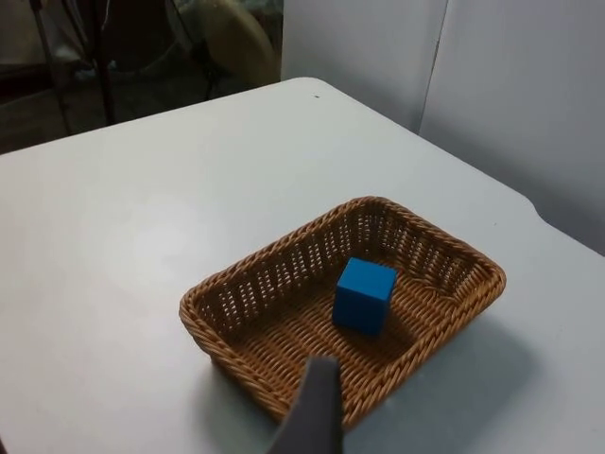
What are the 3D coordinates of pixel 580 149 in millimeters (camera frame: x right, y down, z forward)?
(386, -130, 804)

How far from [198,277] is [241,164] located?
0.824 feet

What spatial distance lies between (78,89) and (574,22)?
7.513 ft

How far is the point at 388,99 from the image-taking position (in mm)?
1062

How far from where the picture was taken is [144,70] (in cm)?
257.6

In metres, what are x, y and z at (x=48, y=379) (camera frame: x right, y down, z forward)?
(-0.228, 0.123, 0.526)

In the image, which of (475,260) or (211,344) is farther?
(475,260)

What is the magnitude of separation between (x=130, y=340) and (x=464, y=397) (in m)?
0.33

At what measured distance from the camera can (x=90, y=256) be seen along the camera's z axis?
0.66 meters

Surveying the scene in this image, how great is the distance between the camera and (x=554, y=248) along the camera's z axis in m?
0.75

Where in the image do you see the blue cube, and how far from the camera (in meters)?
(364, 294), 0.558 meters

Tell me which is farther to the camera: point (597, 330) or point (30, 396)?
point (597, 330)

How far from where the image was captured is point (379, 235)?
691 mm

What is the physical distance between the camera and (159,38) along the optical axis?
8.005ft

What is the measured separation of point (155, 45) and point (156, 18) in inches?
4.68

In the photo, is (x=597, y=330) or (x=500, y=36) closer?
(x=597, y=330)

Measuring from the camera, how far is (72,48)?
241.4cm

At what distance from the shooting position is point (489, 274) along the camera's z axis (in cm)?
60.0
